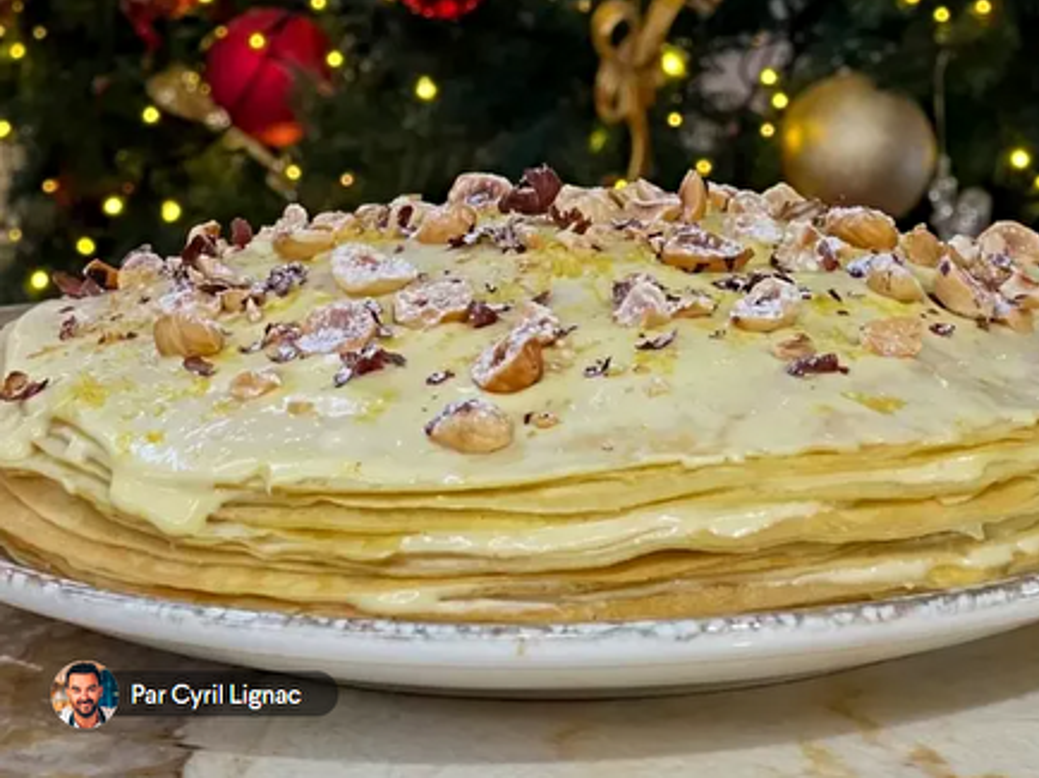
Which of the point at x=312, y=501 and the gold bauble ornament at x=858, y=144 is the camera farther from? Tell me briefly. The gold bauble ornament at x=858, y=144 is further away.
Please tell me the depth of the golden ribbon at x=633, y=63 as seen from the camera. Give it in mm. Tell me briefly. I'd estimate 1038mm.
Please tell me the depth of the red bauble ornament at x=266, y=70 as seen from the camera. Give it in mm. Tell me briefly. It's roughly 1050mm from the lens.
